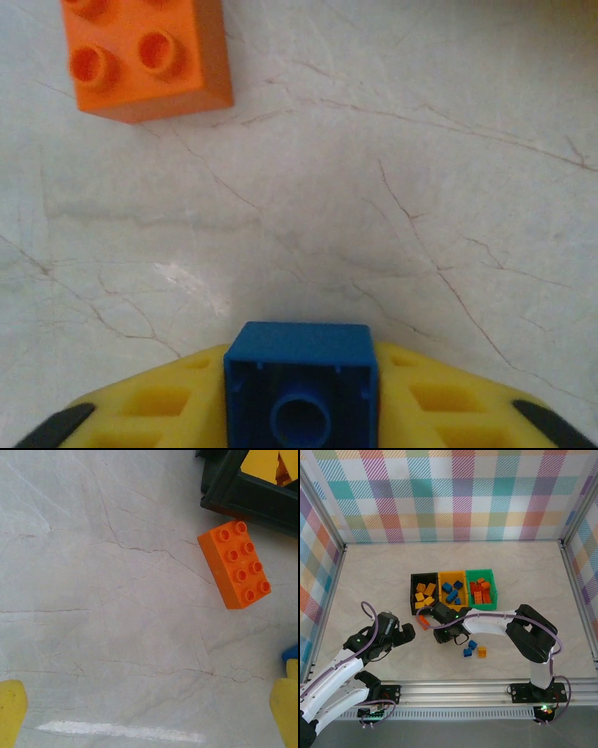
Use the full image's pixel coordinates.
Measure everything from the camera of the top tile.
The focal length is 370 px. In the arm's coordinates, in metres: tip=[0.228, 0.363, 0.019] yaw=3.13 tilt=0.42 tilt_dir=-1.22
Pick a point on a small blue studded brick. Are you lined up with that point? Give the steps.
Small blue studded brick: at (301, 387)
Spot straight below the gripper: (300, 363)
Gap right in the image ≈ 0.002 m
Gap up in the image ≈ 0.001 m
Image right, in the arm's axes = (cos(yaw), sin(yaw)) = (cos(3.13), sin(3.13)) = (-1.000, 0.012)
Image up, in the arm's axes = (-sin(yaw), cos(yaw)) = (-0.012, -1.000)
Move = gap right × image right + gap up × image up = 0.002 × (-1.000, 0.012) + 0.001 × (-0.012, -1.000) = (-0.002, -0.001) m
New position = tip + move = (0.228, 0.363) + (-0.002, -0.001) = (0.226, 0.362) m
Length of the move = √((-0.002)² + (-0.001)²) = 0.002 m
Lined up (within 0.02 m)? 0.002 < 0.02, so yes
